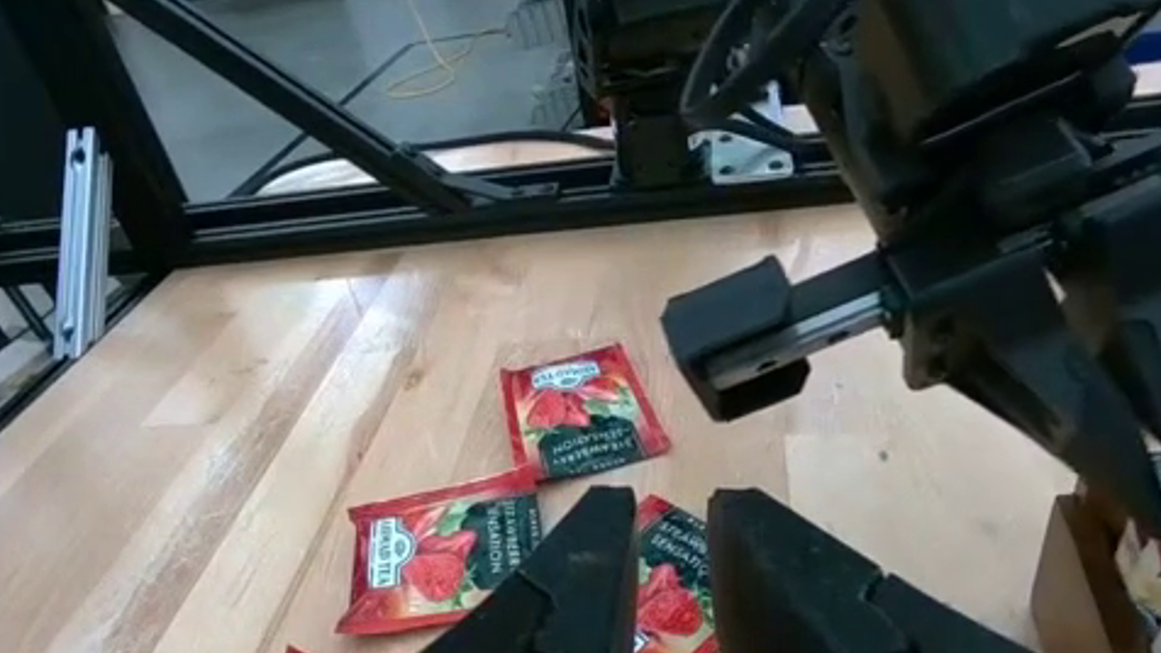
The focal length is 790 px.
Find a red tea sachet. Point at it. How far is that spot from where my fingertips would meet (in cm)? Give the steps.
Where the fingertips would meet: at (671, 502), depth: about 10.9 cm
Red tea sachet: at (586, 430), depth: about 34.0 cm
Forward = object depth - fingertip depth = 34.0 - 10.9 = 23.1 cm
Right of the fingertips: about -1.4 cm
Down from the fingertips: about 0.8 cm
Total distance = sqrt(forward^2 + right^2 + down^2) = sqrt(23.1^2 + (-1.4)^2 + 0.8^2) = 23.2 cm
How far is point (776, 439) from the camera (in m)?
0.323
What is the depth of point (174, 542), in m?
0.334
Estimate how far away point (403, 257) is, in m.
0.524
